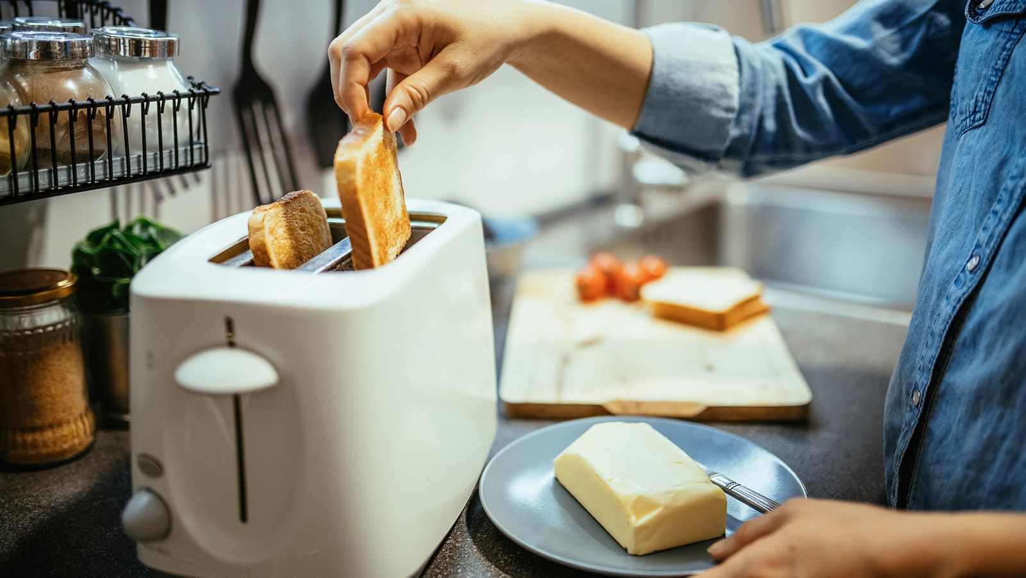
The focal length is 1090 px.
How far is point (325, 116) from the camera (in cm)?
108.2
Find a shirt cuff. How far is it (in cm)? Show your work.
Location: (689, 93)
Opposite edges: (686, 167), (694, 24)
Size in pixels = sqrt((694 - 686)^2 + (167 - 24)^2) = 143 px
Real size: about 11.6 cm
Depth = focal length * real size / size in pixels = 1090 * 11.6 / 143 = 88.4 cm
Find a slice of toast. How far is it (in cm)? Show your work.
Location: (372, 192)
Opposite edges: (363, 116), (380, 266)
Size in pixels = sqrt((380 - 363)^2 + (266 - 116)^2) = 151 px
Real size: about 8.8 cm
Depth = focal length * real size / size in pixels = 1090 * 8.8 / 151 = 63.5 cm
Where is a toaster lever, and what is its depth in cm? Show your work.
Location: (226, 371)
Opposite edges: (174, 371), (277, 371)
Size in pixels = 277 - 174 = 103 px
Real size: about 5.1 cm
Depth = focal length * real size / size in pixels = 1090 * 5.1 / 103 = 54.0 cm
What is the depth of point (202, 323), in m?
0.56
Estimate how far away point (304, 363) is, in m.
0.55
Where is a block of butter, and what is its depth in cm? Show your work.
Location: (641, 487)
Opposite edges: (568, 446), (723, 531)
Size in pixels = sqrt((723 - 568)^2 + (531 - 446)^2) = 177 px
Real size: about 10.6 cm
Depth = focal length * real size / size in pixels = 1090 * 10.6 / 177 = 65.3 cm
